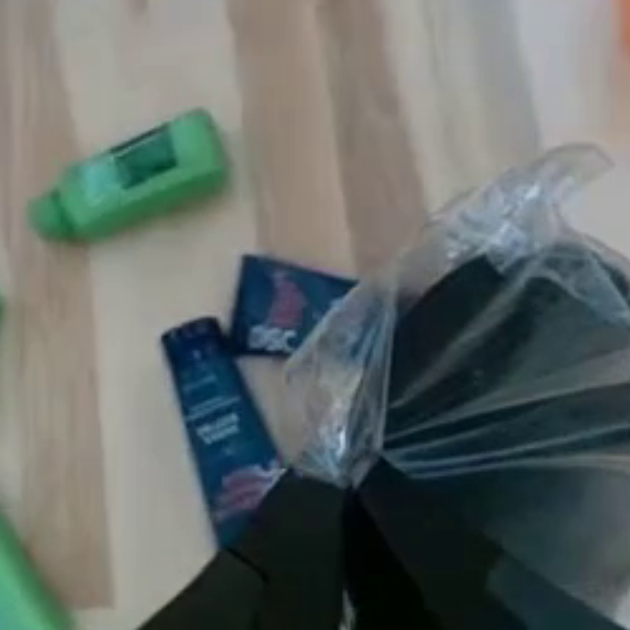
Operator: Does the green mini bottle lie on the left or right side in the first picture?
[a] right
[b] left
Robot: b
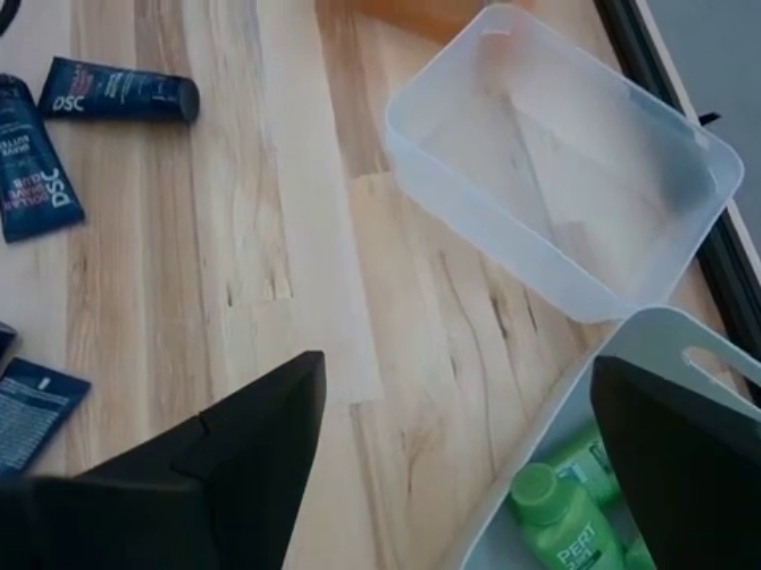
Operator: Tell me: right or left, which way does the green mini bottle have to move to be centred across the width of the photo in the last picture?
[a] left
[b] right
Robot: a
